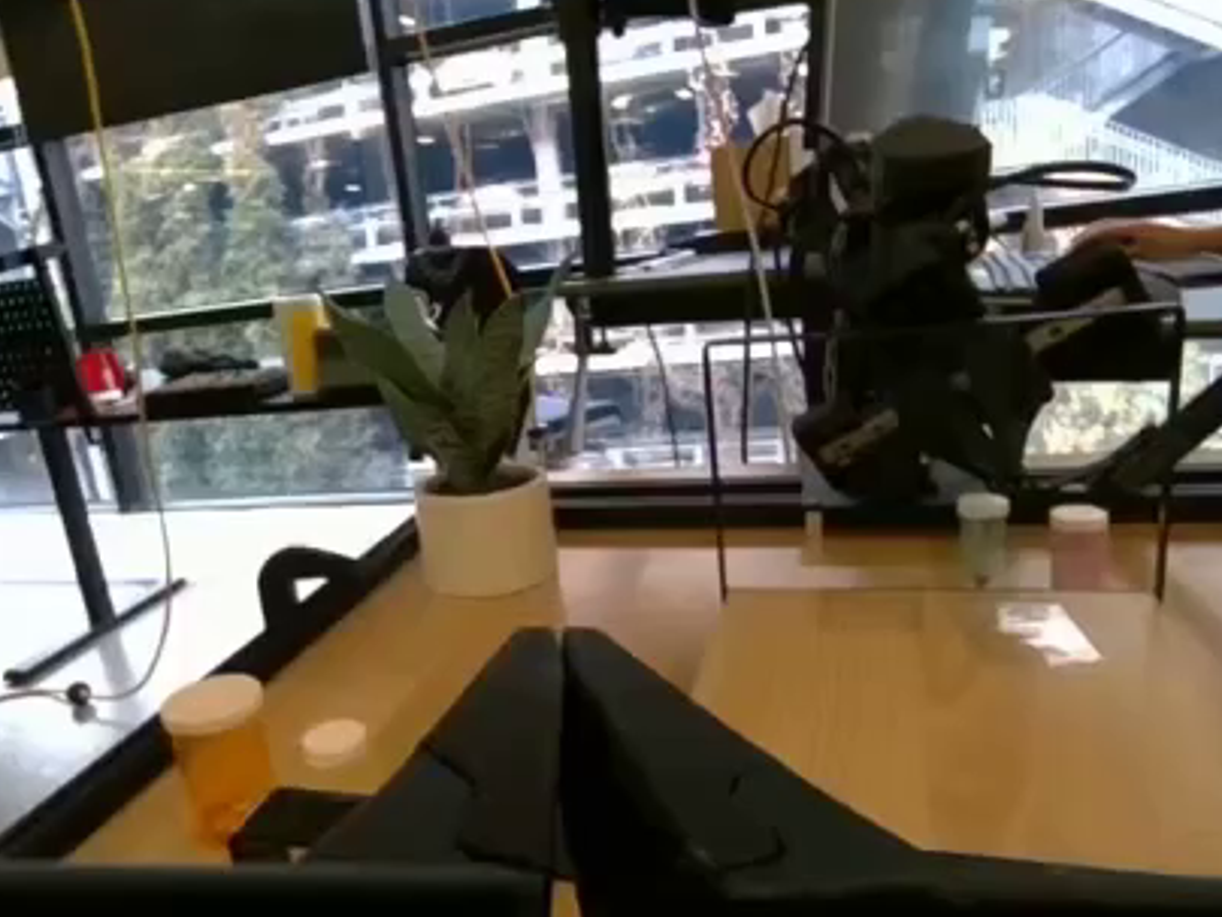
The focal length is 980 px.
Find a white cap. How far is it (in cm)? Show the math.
Location: (216, 700)
Edges: (165, 721), (260, 689)
Size in pixels = sqrt((260 - 165)**2 + (721 - 689)**2) = 100 px
Real size ~ 4.4 cm
Depth = focal length * real size / size in pixels = 980 * 4.4 / 100 = 43.1 cm
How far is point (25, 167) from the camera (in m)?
3.258
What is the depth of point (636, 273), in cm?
129.1
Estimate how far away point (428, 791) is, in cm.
6.7
